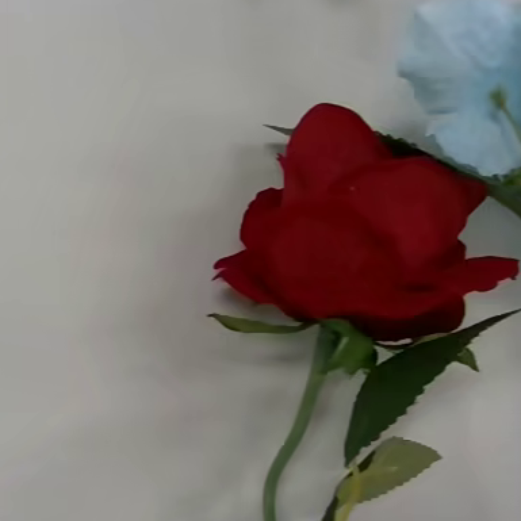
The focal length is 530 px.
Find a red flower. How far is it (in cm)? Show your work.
Pixel: (355, 233)
Opposite edges: (338, 318), (428, 156)
Size in pixels = sqrt((428 - 338)**2 + (318 - 156)**2) = 185 px
True size ~ 5.5 cm
Distance = focal length * true size / size in pixels = 530 * 5.5 / 185 = 15.8 cm
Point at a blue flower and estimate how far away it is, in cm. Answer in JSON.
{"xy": [477, 73], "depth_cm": 16.6}
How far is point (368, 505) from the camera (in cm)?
20.8
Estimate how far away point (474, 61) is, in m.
0.165
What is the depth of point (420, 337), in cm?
17.0
